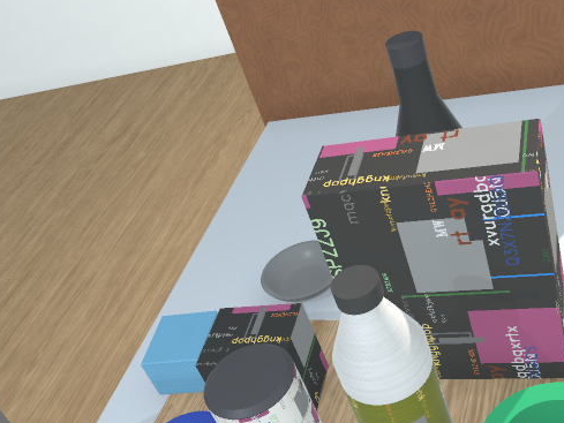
Estimate the real-world distance between point (521, 234) and point (512, 270).
0.033 metres
Verify: point (521, 234) has smaller depth from the camera than the bowl near (296, 273). (Y/N)
Y
What is the distance between the camera and point (512, 270)?
0.534 metres
How much more distant than point (478, 259) is point (280, 212)?
0.366 metres
Which is further into the scene, point (480, 346) or point (202, 316)?
point (202, 316)
How much distance lies between the bowl near (296, 273) and point (232, 32), point to point?
0.386 metres
